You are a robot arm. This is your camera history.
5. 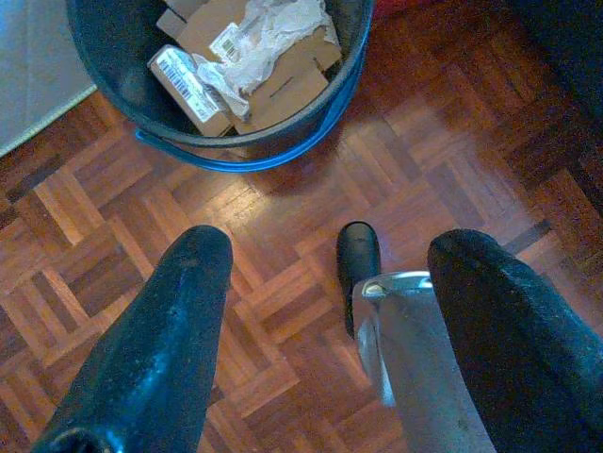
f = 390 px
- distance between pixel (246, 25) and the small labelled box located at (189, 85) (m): 0.106
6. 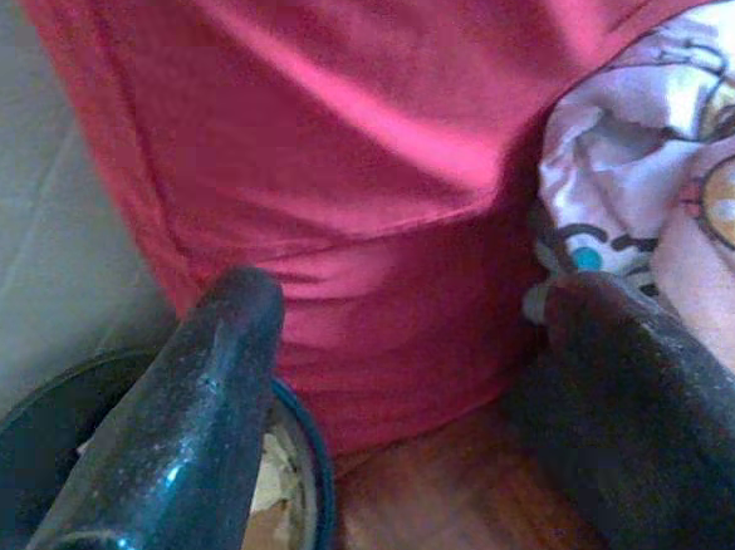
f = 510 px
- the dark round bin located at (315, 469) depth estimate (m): 0.455
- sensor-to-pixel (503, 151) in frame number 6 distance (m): 0.328
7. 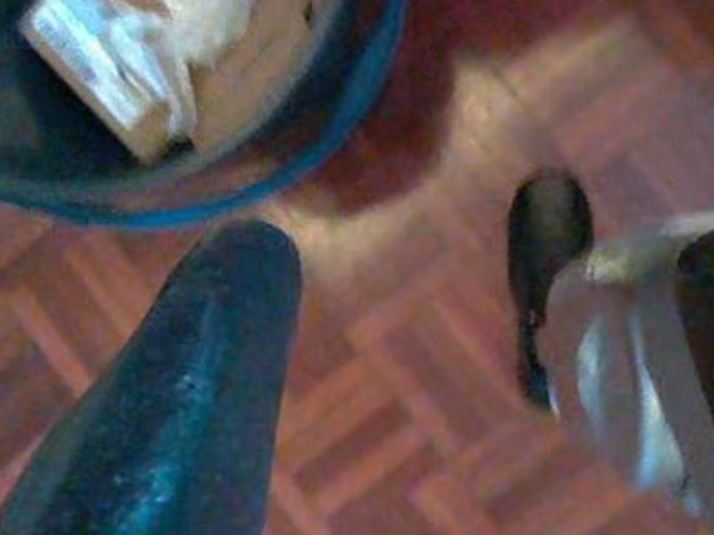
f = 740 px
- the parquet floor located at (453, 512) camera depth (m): 0.641
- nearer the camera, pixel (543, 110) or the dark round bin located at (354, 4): dark round bin located at (354, 4)
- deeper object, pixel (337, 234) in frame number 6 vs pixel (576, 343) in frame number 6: pixel (337, 234) in frame number 6
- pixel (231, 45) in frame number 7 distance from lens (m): 0.494
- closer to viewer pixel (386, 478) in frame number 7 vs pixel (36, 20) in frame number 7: pixel (36, 20) in frame number 7
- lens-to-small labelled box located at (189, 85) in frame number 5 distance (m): 0.468
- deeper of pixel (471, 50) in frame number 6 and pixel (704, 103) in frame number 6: pixel (704, 103) in frame number 6
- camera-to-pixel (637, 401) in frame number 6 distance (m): 0.071
